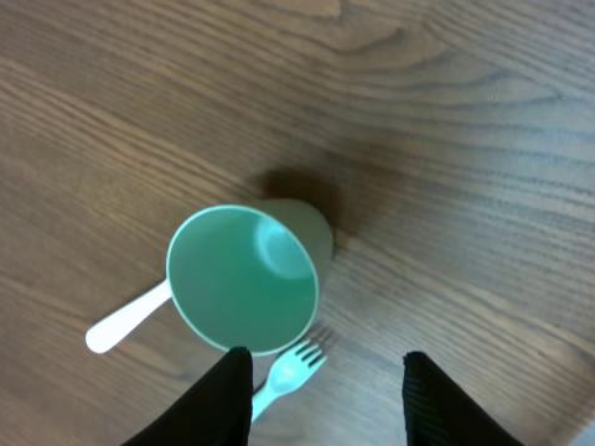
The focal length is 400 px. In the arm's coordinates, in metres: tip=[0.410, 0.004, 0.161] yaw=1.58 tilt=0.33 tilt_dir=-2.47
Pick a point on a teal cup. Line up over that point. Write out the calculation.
Teal cup: pixel (251, 252)
Going straight down, the gripper lands at: (384, 228)
Error right in the picture ≈ -0.084 m
Error up in the picture ≈ -0.017 m
Picture right, in the arm's axes = (cos(yaw), sin(yaw)) = (cos(1.58), sin(1.58)) = (-0.009, 1.000)
Picture up, in the arm's axes = (-sin(yaw), cos(yaw)) = (-1.000, -0.009)
Move = error right · picture right + error up · picture up = -0.084 · (-0.009, 1.000) + (-0.017) · (-1.000, -0.009) = (0.018, -0.084) m
Goal = tip + move = (0.410, 0.004) + (0.018, -0.084) = (0.428, -0.080) m
Length of the move = √(0.018² + (-0.084)²) = 0.086 m
Lined up already (within 0.02 m)? 0.086 ≥ 0.02, so no
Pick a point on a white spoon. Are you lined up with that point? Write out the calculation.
White spoon: pixel (115, 326)
Going straight down, the gripper lands at: (384, 228)
Error right in the picture ≈ -0.206 m
Error up in the picture ≈ -0.089 m
Picture right, in the arm's axes = (cos(yaw), sin(yaw)) = (cos(1.58), sin(1.58)) = (-0.009, 1.000)
Picture up, in the arm's axes = (-sin(yaw), cos(yaw)) = (-1.000, -0.009)
Move = error right · picture right + error up · picture up = -0.206 · (-0.009, 1.000) + (-0.089) · (-1.000, -0.009) = (0.091, -0.205) m
Goal = tip + move = (0.410, 0.004) + (0.091, -0.205) = (0.501, -0.201) m
Length of the move = √(0.091² + (-0.205)²) = 0.224 m
Lined up (within 0.02 m)? 0.224 ≥ 0.02, so no
